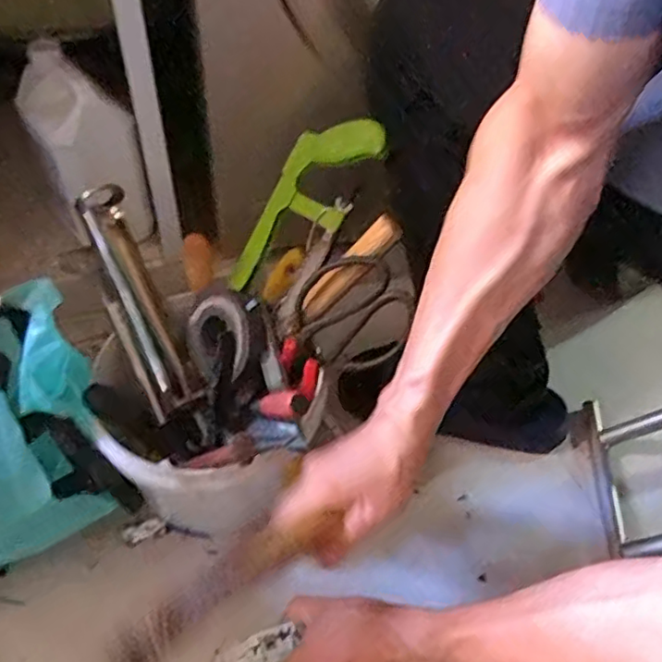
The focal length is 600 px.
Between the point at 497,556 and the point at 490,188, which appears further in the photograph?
the point at 497,556

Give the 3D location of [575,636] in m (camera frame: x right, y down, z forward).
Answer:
(0.134, 0.167, 0.327)

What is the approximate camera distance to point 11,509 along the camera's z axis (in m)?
0.514

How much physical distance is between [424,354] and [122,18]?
0.498 metres

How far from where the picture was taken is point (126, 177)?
79.9 cm

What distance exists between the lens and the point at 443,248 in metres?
0.450

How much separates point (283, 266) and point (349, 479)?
0.255m

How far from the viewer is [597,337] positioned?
2.830 ft

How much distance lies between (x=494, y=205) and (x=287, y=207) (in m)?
0.275

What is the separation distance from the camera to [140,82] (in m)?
0.722

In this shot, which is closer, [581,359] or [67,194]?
[67,194]

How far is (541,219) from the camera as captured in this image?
40.8 cm

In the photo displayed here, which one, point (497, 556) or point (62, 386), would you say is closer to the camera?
point (62, 386)

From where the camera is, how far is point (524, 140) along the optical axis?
1.299ft

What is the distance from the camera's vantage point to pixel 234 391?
0.604 meters

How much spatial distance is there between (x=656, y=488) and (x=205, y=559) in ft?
1.782

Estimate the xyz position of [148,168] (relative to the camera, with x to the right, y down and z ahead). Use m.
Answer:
(-0.252, -0.224, 0.826)

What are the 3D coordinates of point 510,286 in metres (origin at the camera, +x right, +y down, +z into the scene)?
(0.128, -0.032, 0.425)

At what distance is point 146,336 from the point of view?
0.626m

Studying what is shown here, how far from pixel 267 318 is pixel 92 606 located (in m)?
0.330

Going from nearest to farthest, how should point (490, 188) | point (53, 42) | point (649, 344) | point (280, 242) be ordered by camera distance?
point (490, 188), point (280, 242), point (53, 42), point (649, 344)

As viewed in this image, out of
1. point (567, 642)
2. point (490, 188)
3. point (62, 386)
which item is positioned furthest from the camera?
point (62, 386)

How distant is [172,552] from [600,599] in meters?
0.441
